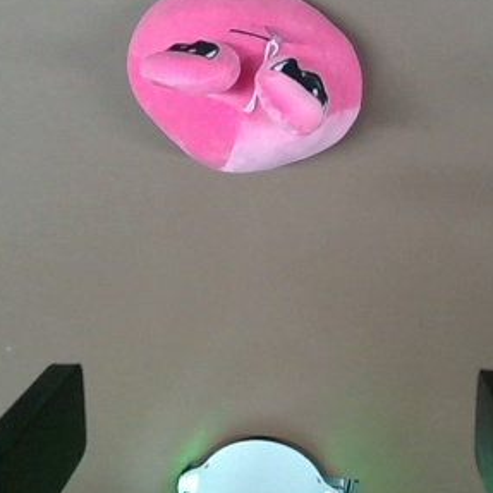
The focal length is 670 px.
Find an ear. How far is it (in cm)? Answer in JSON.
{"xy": [201, 67], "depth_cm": 41.5}
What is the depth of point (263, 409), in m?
0.70
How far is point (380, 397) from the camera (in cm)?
68.6
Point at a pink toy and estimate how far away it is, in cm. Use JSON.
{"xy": [246, 76], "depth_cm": 45.2}
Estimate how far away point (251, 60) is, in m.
0.46
